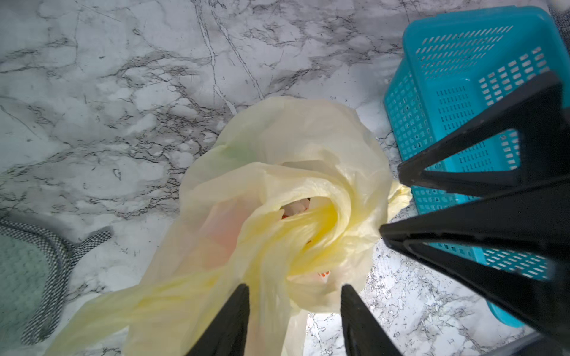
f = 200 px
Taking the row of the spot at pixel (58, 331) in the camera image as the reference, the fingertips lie above it.
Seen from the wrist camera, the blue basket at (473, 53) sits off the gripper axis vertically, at 115 mm up.
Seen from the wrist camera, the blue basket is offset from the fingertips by 288 mm right.
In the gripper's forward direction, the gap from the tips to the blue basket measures 303 mm.
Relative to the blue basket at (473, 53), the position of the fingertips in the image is lower.
